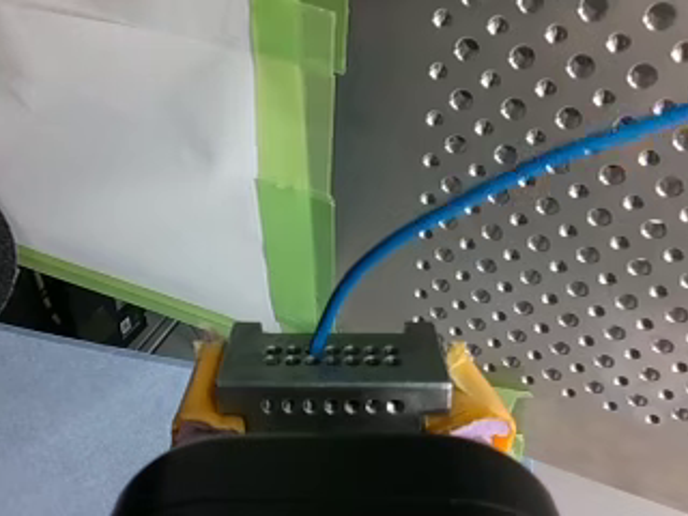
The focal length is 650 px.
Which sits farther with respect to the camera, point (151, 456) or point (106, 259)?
point (151, 456)

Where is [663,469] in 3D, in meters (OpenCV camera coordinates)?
(0.166, 0.111, 0.343)

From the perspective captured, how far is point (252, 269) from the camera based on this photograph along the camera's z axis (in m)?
0.382

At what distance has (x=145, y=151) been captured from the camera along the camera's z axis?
0.360 meters

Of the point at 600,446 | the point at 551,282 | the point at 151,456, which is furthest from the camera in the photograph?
the point at 151,456

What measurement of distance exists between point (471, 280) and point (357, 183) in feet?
0.236

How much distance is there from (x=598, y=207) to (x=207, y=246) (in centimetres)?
22.2

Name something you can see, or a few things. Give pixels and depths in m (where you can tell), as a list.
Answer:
- grey perforated plate (510,284): 0.309 m
- blue cable (527,170)

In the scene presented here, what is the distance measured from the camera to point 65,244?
468mm

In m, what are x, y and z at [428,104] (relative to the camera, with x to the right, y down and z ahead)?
(0.034, -0.062, 0.263)

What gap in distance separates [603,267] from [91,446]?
410mm

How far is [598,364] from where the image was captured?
12.42 inches

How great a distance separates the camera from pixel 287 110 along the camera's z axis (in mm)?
295

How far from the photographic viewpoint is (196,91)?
0.313m

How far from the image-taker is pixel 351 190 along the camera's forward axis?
30.9 cm

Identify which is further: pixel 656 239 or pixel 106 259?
pixel 106 259

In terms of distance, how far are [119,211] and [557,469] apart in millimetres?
312

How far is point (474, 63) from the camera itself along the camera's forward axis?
0.244 m
